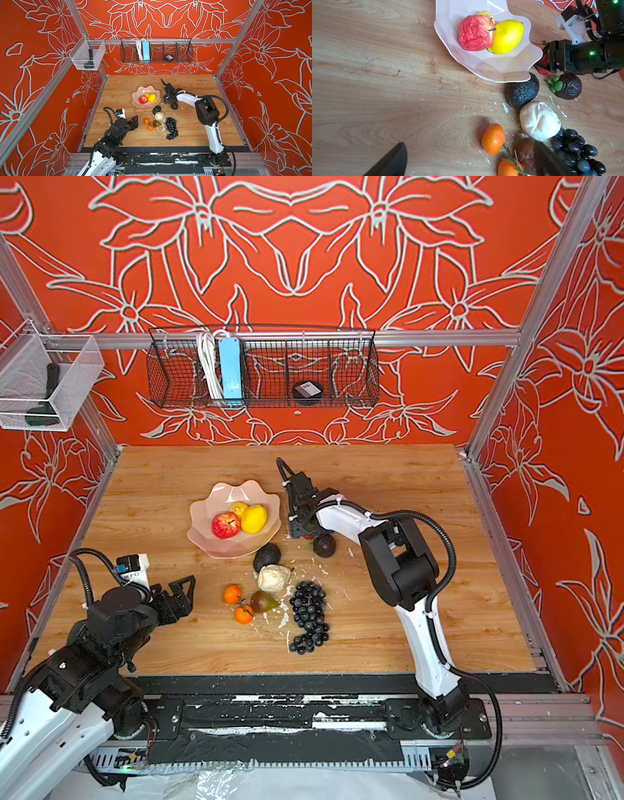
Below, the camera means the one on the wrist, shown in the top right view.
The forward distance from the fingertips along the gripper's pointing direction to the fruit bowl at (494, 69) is 21.2 centimeters.
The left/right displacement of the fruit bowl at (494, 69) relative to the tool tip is 5.5 centimeters right.
